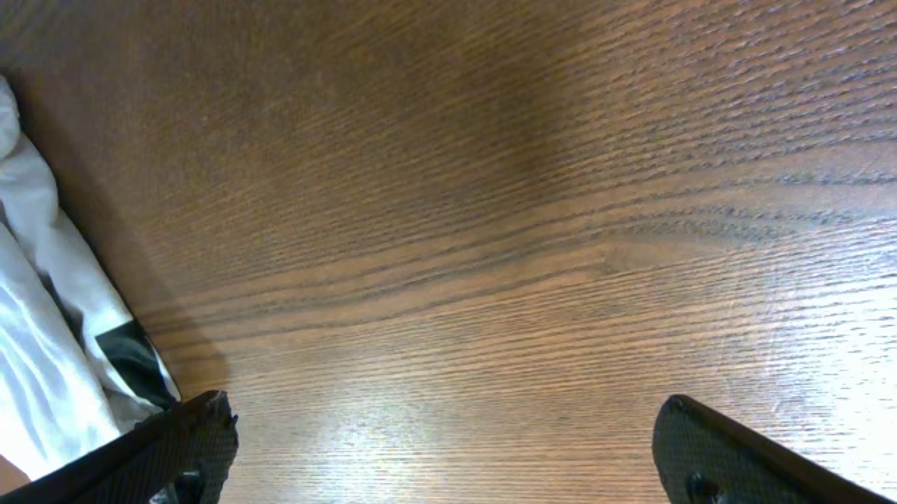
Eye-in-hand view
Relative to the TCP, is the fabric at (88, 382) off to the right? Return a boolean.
False
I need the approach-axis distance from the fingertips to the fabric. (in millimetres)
126 millimeters
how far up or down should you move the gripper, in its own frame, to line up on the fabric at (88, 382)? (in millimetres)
101 millimeters down
